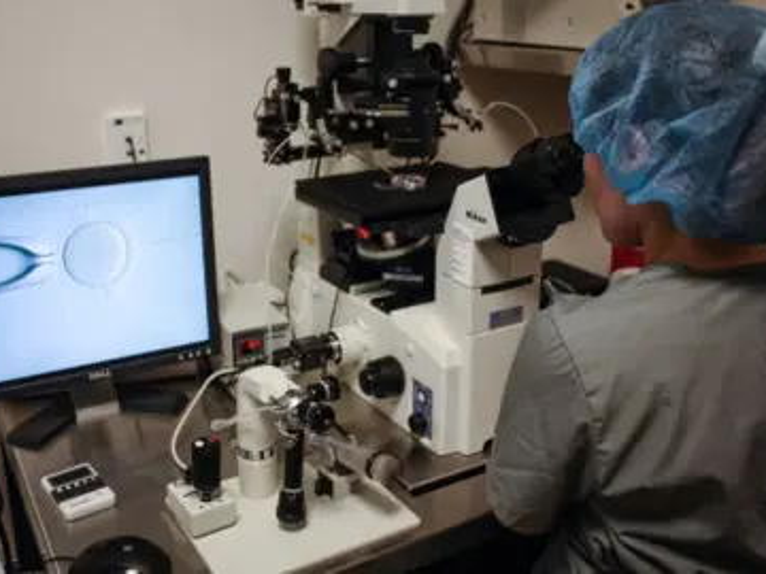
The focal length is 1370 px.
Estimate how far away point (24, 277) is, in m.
1.916
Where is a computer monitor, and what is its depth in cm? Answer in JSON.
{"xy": [77, 275], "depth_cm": 195.3}
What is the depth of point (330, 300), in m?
2.086
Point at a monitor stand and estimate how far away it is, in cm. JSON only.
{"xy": [94, 409], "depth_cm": 204.8}
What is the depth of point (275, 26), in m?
2.262
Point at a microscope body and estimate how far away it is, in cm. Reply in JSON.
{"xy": [464, 307], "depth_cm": 184.9}
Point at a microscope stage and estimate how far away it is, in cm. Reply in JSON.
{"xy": [384, 200], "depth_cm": 196.2}
